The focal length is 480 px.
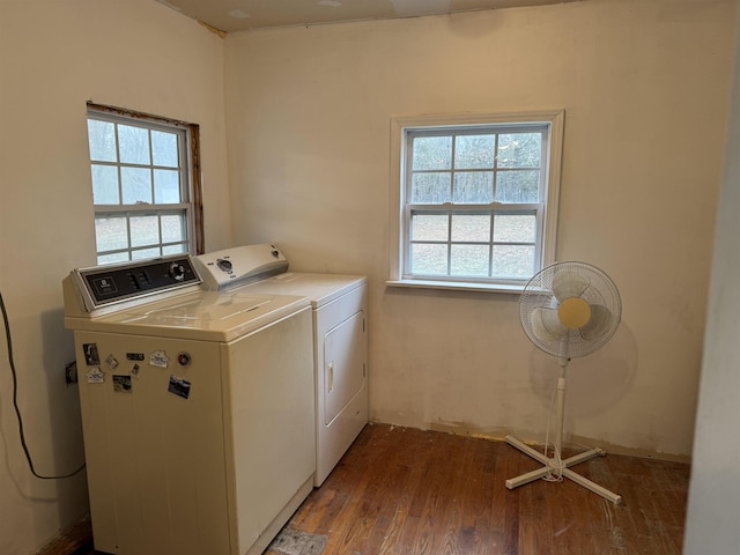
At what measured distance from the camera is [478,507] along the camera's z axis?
2.32 metres

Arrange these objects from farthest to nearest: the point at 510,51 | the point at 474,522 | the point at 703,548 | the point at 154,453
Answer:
the point at 510,51 → the point at 474,522 → the point at 154,453 → the point at 703,548

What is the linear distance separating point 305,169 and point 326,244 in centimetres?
49

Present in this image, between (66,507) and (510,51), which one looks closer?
(66,507)

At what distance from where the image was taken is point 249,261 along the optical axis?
2.75 m

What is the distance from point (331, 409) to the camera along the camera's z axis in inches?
100

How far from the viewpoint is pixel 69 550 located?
6.57ft

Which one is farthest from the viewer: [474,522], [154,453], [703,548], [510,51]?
[510,51]

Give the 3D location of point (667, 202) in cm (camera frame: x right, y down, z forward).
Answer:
(155, -39, 252)

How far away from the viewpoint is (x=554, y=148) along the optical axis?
8.60 ft

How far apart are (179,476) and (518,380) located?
193 cm

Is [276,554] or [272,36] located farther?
[272,36]

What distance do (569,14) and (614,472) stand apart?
8.03 feet

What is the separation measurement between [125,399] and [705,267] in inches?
111

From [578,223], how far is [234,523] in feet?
7.29

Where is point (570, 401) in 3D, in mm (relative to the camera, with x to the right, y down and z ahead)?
(1173, 727, 2824)

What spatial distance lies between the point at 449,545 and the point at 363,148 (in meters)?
2.15

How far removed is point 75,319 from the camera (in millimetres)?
1822

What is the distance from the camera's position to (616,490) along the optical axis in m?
2.44

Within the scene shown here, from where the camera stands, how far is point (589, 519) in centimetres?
222

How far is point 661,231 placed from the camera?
2.55m

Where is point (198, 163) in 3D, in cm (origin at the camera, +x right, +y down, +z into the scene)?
(-105, -70, 295)
